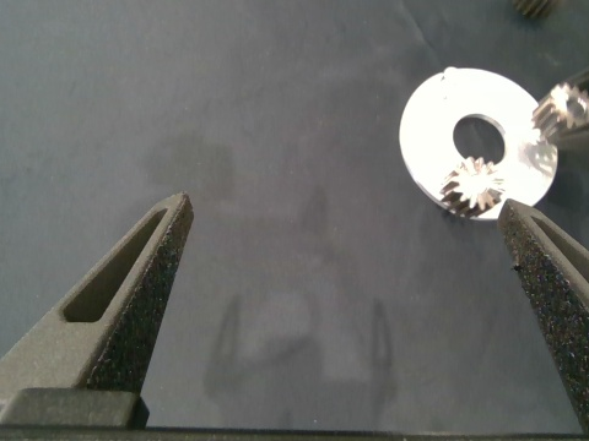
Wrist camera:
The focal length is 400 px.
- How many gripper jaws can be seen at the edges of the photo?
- Two jaws
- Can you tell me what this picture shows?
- A gripper's two dark jaws reach over a dark grey surface, with a pale ring-shaped disc and some small metal gears at the upper right.
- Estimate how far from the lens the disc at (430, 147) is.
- 32cm
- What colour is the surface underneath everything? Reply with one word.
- Grey
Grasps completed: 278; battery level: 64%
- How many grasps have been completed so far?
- So far, 278 grasps have been completed.
